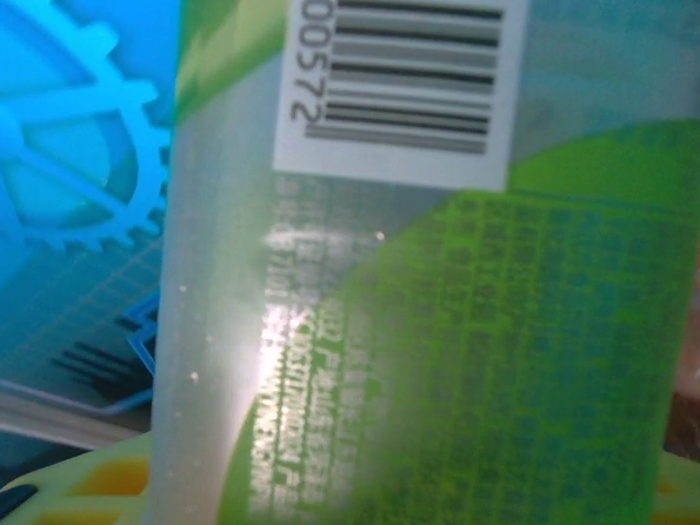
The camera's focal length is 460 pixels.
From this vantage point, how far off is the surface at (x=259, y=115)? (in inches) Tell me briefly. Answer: 2 inches, roughly.
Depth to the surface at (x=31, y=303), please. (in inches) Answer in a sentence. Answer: The depth is 20 inches.
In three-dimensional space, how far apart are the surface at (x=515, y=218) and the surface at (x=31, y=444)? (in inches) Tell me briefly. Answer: Around 38 inches, point to point.
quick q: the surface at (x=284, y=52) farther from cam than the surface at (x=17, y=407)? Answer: No
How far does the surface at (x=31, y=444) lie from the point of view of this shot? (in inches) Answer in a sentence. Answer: That's 31 inches.
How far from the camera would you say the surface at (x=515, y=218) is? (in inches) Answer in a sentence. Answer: It's 2 inches away.
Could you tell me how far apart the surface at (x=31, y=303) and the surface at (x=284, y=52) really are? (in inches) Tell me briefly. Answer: About 23 inches apart.
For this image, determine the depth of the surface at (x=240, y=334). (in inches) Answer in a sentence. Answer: The depth is 2 inches.
